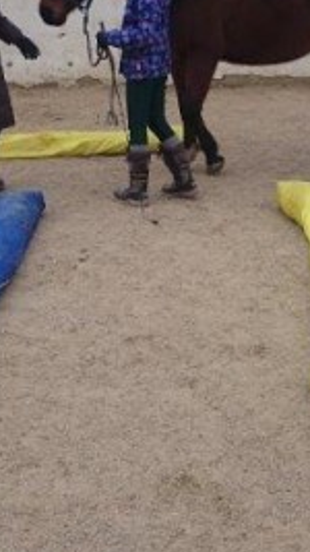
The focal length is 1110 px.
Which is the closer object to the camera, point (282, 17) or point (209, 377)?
point (209, 377)

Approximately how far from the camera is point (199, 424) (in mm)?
3759

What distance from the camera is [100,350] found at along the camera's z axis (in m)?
4.41

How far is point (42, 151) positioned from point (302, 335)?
3.83m

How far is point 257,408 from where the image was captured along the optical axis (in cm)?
386

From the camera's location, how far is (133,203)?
257 inches

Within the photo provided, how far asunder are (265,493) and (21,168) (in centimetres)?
472

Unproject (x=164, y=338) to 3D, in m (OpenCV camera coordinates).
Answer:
(0.04, 0.25, 4.52)

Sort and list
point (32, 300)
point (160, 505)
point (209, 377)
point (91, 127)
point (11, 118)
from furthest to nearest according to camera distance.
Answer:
point (91, 127) > point (11, 118) > point (32, 300) > point (209, 377) > point (160, 505)

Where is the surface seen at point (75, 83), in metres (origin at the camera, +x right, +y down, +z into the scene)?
(-0.81, -1.94, 11.13)

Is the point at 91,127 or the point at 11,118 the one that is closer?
the point at 11,118

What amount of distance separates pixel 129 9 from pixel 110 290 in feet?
6.22

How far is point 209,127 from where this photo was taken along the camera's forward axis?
9.06 meters

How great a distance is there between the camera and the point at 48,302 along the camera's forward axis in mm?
4937

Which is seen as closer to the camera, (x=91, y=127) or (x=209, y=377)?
(x=209, y=377)

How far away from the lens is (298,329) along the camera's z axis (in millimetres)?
4597

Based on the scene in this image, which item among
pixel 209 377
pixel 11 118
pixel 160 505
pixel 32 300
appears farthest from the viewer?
pixel 11 118

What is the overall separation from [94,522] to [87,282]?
2.14m

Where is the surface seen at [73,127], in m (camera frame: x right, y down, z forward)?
(-0.67, -1.22, 9.08)

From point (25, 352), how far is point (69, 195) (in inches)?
101

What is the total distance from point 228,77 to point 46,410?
770cm

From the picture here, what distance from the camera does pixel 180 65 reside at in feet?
22.9

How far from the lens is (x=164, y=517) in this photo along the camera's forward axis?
125 inches
